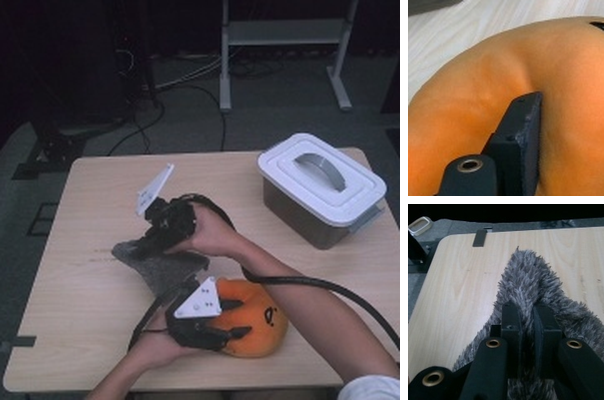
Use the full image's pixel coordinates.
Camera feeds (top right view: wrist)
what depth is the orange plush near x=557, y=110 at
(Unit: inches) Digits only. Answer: 3.7
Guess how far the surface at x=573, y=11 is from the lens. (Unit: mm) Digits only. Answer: 293
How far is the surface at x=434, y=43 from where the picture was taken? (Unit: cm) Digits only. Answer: 29.5
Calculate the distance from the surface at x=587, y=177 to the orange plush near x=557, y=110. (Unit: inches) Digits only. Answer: 0.9
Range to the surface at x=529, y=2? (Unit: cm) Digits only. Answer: 31.8
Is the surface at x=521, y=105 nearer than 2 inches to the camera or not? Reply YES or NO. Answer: NO
